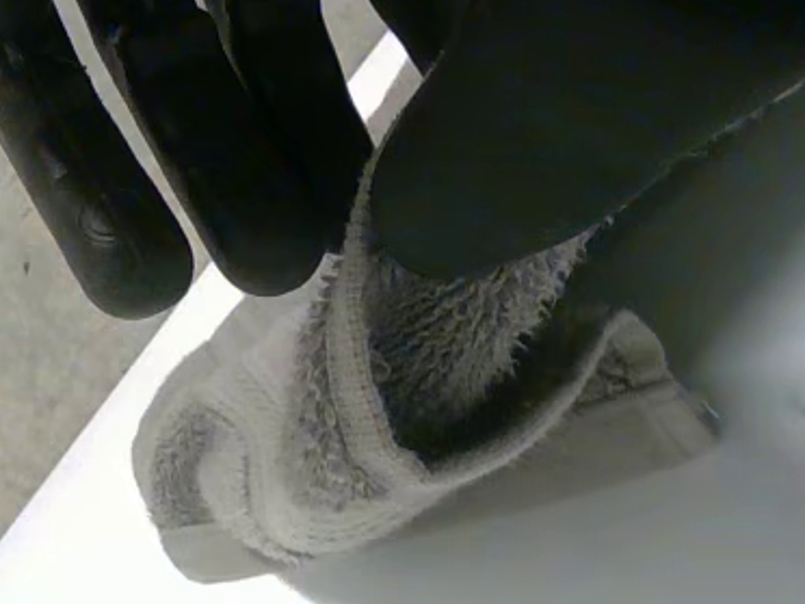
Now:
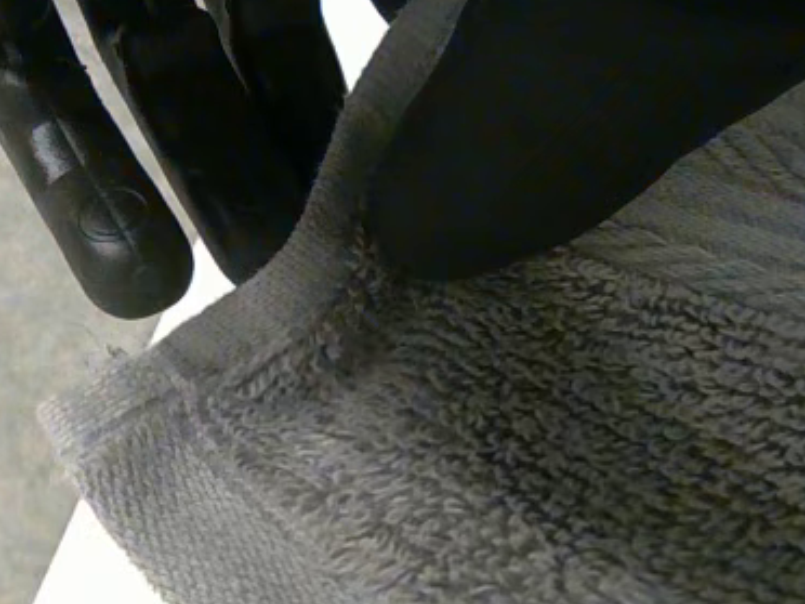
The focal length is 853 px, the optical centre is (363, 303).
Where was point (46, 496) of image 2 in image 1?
[49, 427]
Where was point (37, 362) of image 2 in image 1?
[69, 304]
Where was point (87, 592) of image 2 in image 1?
[61, 520]
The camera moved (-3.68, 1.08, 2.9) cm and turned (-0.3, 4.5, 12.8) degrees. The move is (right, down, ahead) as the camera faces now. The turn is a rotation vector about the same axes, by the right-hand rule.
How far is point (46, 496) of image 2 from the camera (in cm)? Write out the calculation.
In image 1: (49, 427)
Lens distortion: small
Corrected for the turn = (49, 427) rotated by (0.3, -4.5, -12.8) degrees = (8, 502)
Parallax in x = 8 - 46 = -38 px
Pixels from centre = 8 - 363 = -355 px
Depth = (focal length * move right - pixels from centre * move ahead) / parallax = (853 * (-3.68) - (-355) * 2.9) / (-38) = (-3139.04 - (-1029.5)) / (-38) = -2109.54 / (-38) = 55.5 cm
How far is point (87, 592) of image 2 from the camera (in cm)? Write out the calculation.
In image 1: (61, 520)
Lens distortion: small
Corrected for the turn = (61, 520) rotated by (0.3, -4.5, -12.8) degrees = (42, 592)
Parallax in x = 42 - 87 = -45 px
Pixels from centre = 42 - 363 = -321 px
Depth = (focal length * move right - pixels from centre * move ahead) / parallax = (853 * (-3.68) - (-321) * 2.9) / (-45) = (-3139.04 - (-930.9)) / (-45) = -2208.14 / (-45) = 49.1 cm
